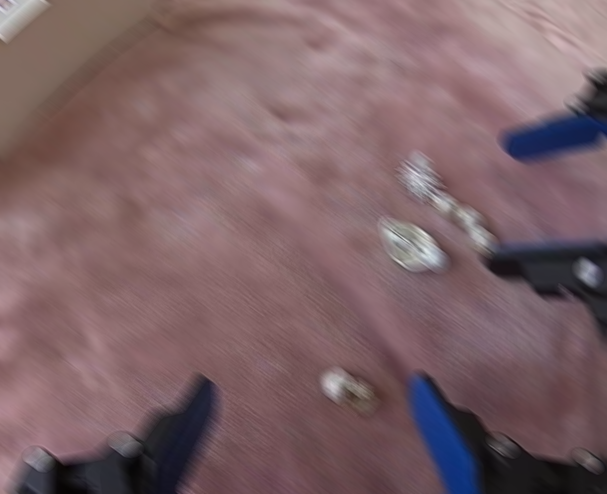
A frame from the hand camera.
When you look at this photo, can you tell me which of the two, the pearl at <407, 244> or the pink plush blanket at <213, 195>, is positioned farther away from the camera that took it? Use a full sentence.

Of the pair the pearl at <407, 244> and the pink plush blanket at <213, 195>, the one farther out is the pink plush blanket.

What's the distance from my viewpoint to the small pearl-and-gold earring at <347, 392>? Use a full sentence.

The small pearl-and-gold earring at <347, 392> appears at a camera distance of 12.7 cm.

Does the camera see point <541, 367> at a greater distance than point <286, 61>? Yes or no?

no

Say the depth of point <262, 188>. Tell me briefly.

The distance from the camera to point <262, 188> is 15.7 cm.

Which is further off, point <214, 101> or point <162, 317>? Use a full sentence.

Of the two, point <214, 101> and point <162, 317>, the farther is point <214, 101>.

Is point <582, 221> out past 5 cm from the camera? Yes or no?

yes

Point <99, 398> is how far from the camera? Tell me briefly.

The camera depth at point <99, 398> is 12.5 cm.

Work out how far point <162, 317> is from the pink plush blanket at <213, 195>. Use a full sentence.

The Euclidean distance from point <162, 317> to the pink plush blanket at <213, 195> measures 6.4 cm.

